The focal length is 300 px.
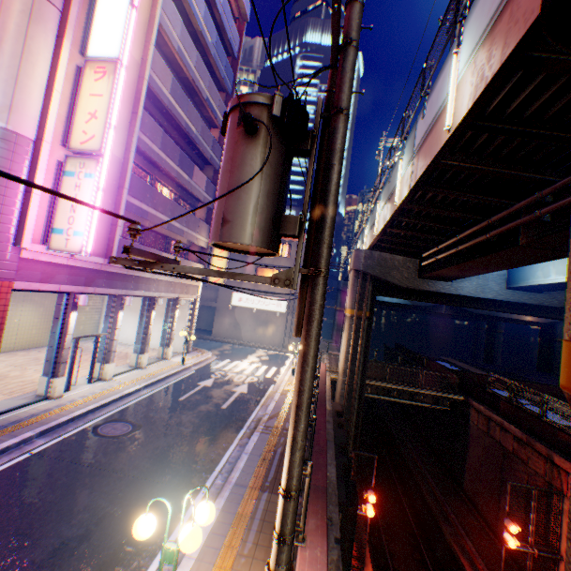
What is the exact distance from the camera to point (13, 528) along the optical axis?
6.26m

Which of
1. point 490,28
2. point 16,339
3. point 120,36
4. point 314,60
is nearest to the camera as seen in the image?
point 490,28

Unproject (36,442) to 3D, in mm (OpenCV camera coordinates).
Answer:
(-7540, 4731, 9328)

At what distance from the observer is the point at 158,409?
12917 millimetres

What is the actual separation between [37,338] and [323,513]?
821 inches

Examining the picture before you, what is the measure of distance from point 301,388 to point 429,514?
21948 mm

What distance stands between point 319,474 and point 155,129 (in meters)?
16.7

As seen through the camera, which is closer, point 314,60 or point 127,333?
point 127,333

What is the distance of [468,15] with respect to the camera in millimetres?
6340

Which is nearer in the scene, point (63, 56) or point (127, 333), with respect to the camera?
point (63, 56)

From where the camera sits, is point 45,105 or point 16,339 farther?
point 16,339

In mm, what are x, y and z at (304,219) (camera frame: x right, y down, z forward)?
(208, -719, 3258)

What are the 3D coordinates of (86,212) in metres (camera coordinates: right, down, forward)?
(-6.74, -2.49, 10.26)

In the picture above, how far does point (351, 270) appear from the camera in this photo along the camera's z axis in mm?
21865

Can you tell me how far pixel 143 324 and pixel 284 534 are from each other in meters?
17.0

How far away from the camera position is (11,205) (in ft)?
30.7

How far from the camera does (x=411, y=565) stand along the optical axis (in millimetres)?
15369

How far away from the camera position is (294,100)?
3.06 meters

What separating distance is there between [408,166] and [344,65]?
8.38 metres

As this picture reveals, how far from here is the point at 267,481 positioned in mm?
8551

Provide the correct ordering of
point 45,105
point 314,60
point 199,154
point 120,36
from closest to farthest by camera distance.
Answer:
point 45,105, point 120,36, point 199,154, point 314,60

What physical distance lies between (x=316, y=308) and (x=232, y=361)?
71.1 feet

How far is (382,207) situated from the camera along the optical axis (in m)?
15.6
